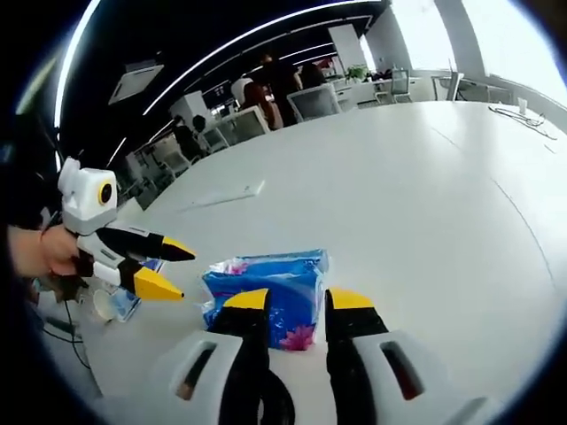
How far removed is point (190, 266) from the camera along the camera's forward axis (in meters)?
0.267

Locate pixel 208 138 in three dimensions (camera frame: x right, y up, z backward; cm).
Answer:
(-135.7, 106.7, -261.0)

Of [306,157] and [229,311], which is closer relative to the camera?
[229,311]

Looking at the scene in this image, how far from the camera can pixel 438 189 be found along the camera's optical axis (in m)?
0.213

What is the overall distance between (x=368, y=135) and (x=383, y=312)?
447mm

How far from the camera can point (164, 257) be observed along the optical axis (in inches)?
7.44

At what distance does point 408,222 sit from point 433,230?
34 mm

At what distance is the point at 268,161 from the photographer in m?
0.523

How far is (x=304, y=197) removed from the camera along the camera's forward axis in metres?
0.314

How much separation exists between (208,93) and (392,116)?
3.685m

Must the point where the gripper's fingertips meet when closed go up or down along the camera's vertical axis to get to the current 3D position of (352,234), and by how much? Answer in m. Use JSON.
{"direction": "up", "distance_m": 0.021}

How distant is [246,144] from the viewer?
0.869m

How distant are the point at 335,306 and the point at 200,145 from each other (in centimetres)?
358.9

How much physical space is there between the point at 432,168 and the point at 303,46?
6.042m

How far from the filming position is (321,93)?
142.0 centimetres

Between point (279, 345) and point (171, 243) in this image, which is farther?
point (171, 243)

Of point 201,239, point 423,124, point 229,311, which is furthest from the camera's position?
point 423,124

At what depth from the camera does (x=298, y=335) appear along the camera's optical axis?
13.1cm

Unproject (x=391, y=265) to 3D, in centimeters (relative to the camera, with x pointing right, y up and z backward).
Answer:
(9.7, -5.9, -16.3)

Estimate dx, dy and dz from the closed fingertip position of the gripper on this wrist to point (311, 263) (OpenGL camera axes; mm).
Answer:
(5, 0, -46)

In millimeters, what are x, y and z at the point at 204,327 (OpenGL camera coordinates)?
(-106, -143, -167)

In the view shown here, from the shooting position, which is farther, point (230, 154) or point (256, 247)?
point (230, 154)

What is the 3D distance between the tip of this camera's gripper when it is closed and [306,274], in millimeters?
26

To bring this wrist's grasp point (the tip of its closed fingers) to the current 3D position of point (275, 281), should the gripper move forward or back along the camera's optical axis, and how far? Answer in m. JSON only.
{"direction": "forward", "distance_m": 0.035}

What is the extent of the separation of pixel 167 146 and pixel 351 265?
5.636 m

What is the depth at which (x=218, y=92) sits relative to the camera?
292.3cm

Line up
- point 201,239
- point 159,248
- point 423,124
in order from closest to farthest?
point 159,248 → point 201,239 → point 423,124
